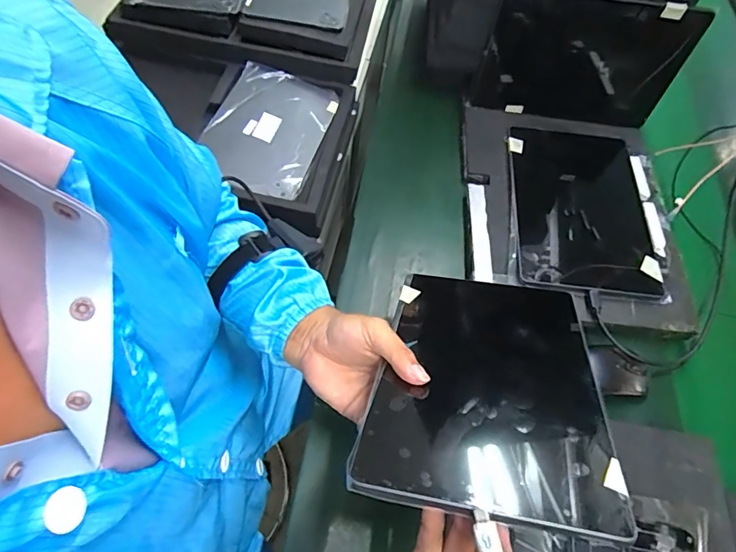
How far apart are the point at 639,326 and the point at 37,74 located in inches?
22.63

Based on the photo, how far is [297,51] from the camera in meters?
0.766

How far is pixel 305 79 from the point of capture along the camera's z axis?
77.2cm

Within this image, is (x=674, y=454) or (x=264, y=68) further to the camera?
(x=264, y=68)

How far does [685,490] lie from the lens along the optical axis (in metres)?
0.430

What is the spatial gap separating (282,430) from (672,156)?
755 millimetres

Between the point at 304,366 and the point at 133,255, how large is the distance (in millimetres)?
183

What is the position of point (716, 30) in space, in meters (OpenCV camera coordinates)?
(0.697, -0.491, 0.918)

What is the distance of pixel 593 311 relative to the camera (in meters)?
0.513

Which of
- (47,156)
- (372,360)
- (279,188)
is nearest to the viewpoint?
(47,156)

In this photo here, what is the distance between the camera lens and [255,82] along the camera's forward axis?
2.472 ft

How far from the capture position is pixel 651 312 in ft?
1.731

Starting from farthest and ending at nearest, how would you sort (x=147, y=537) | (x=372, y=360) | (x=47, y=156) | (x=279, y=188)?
(x=279, y=188) > (x=372, y=360) > (x=147, y=537) > (x=47, y=156)

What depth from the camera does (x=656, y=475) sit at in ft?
1.430

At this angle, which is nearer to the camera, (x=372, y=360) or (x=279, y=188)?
(x=372, y=360)

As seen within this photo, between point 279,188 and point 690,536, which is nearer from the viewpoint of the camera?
point 690,536

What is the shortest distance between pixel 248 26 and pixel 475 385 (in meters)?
0.700

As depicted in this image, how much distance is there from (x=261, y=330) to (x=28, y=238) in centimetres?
23.1

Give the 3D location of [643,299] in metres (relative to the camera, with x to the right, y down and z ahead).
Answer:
(0.315, 0.026, 0.524)

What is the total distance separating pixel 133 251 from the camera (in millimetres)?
274

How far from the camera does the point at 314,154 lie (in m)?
0.723

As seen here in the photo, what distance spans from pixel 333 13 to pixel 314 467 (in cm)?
70.2

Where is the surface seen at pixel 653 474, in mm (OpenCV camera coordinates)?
(272, 188, 437)
